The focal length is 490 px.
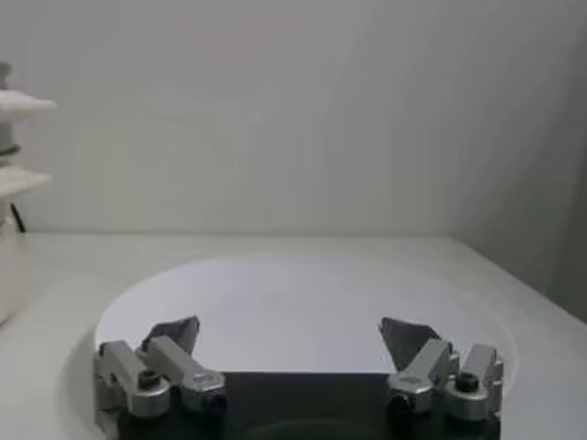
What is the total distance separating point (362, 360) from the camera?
1.206 ft

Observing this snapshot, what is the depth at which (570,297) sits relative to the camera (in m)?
0.79

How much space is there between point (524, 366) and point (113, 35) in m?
0.61

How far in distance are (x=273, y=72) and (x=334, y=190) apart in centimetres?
18.9

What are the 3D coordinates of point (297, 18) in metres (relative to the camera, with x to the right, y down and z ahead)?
(0.005, -0.271, 0.649)

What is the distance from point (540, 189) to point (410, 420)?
68.9 cm

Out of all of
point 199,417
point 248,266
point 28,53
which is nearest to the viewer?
point 199,417

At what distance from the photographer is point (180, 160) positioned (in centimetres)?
68.4

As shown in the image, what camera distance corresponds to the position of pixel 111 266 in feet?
1.83

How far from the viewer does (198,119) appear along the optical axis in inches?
26.47

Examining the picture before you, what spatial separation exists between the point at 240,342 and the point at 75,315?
0.16 metres

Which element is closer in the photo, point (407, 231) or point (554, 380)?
point (554, 380)

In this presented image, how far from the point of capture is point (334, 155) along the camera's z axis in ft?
2.29

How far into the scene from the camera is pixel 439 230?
0.74m

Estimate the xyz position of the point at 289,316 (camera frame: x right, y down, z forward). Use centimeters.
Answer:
(-0.5, 8.6, 43.4)

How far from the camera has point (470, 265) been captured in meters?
0.60

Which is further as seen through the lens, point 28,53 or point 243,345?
point 28,53

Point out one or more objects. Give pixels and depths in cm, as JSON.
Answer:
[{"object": "plate", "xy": [293, 287], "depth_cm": 49.4}]
